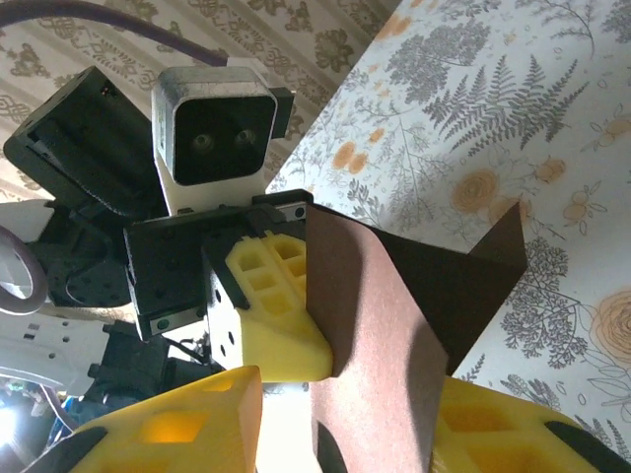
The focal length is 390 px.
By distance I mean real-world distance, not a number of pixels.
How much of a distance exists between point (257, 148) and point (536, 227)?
0.20m

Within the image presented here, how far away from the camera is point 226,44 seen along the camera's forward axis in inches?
23.02

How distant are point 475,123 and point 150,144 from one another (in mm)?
269

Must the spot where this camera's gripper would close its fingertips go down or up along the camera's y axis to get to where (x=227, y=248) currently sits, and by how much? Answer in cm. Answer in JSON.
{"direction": "up", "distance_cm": 3.0}

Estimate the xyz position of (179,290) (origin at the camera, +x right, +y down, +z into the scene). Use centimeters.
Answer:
(-6.6, 2.6, 18.3)

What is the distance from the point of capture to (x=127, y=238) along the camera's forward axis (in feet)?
0.52

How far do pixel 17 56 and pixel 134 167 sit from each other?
1.530 ft

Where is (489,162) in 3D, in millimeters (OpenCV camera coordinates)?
(138, -60, 309)

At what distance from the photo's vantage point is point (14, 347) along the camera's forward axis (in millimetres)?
348

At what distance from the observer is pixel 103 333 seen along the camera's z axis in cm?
40.1

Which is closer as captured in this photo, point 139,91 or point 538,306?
point 538,306

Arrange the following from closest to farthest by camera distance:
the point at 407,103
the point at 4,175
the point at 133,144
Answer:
the point at 133,144, the point at 407,103, the point at 4,175

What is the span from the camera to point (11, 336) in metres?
0.35

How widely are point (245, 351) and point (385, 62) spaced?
0.48 meters

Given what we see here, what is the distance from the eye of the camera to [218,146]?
16.1cm

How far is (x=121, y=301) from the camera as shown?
0.27 metres

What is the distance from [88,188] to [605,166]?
1.011ft

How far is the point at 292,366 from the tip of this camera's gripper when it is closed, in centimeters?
4.9

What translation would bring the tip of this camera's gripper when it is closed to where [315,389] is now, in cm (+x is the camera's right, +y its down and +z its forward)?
(-0.2, 2.5, 5.9)

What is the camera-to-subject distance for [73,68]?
1.752ft

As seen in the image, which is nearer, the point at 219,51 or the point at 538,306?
the point at 538,306

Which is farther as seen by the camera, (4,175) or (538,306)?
(4,175)

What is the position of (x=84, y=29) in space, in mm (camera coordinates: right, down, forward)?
(-320, -283, 520)

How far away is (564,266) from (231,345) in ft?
0.66

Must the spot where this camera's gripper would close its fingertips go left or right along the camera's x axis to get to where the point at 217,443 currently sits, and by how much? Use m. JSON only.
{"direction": "left", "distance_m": 0.017}

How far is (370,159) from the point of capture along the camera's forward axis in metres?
0.44

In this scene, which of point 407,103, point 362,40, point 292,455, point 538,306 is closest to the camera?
point 538,306
